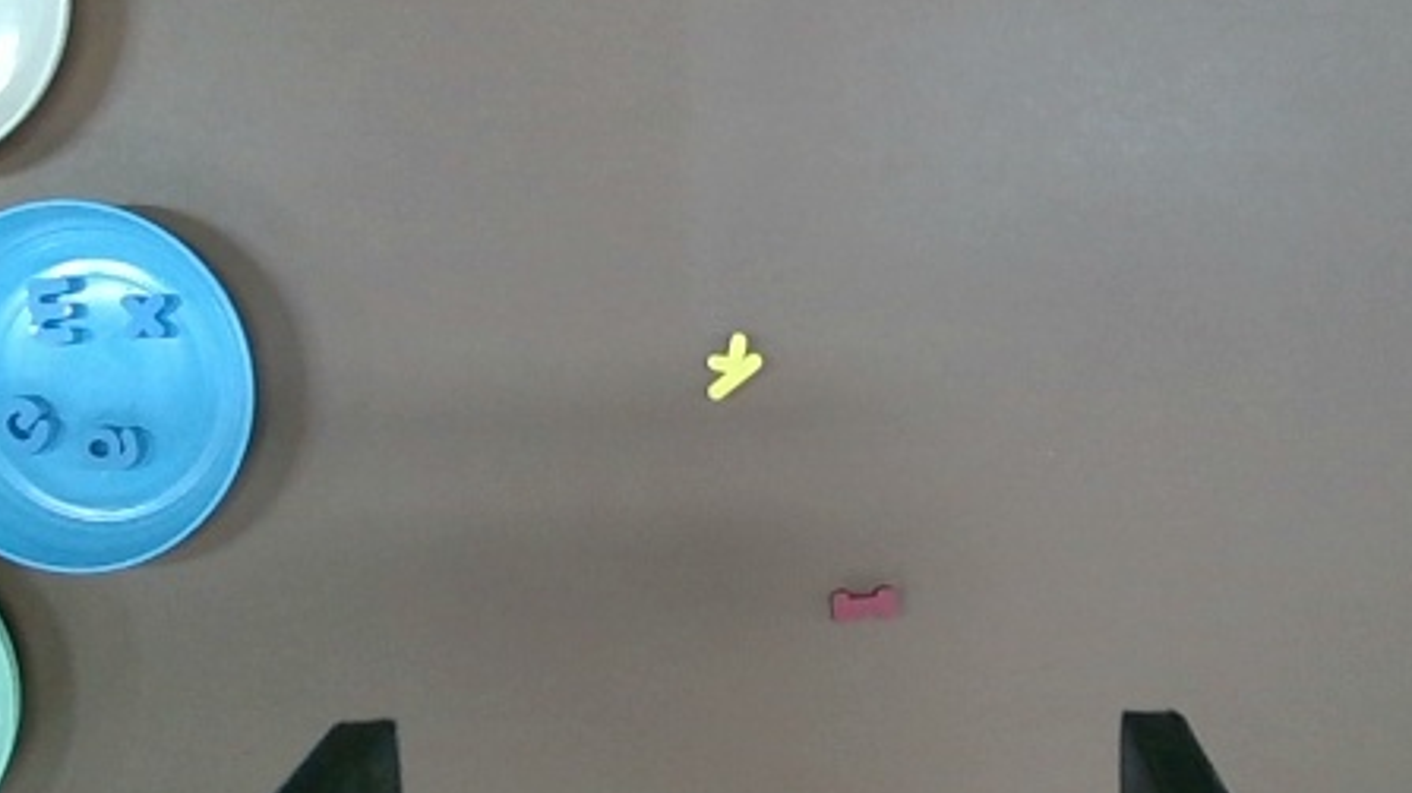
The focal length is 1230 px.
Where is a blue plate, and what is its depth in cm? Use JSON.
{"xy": [71, 352], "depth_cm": 65.8}
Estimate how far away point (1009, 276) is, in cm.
63.7
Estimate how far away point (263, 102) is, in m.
0.651
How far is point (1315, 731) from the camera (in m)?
0.644
